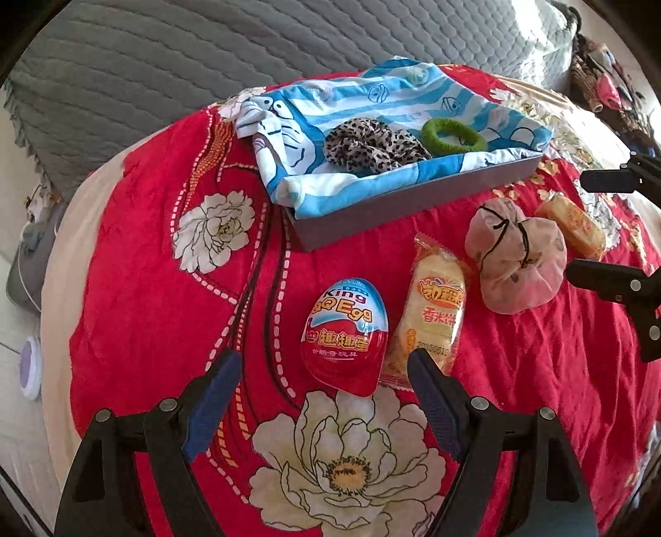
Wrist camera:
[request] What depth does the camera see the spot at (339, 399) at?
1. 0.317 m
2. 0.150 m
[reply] 2. 0.150 m
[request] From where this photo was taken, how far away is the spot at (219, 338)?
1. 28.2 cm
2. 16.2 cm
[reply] 2. 16.2 cm
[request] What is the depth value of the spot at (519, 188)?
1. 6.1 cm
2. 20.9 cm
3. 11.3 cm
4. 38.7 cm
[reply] 2. 20.9 cm
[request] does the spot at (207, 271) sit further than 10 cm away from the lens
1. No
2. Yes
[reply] 2. Yes
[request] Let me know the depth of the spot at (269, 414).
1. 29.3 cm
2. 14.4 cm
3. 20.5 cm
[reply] 2. 14.4 cm
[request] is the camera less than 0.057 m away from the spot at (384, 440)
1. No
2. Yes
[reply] 1. No
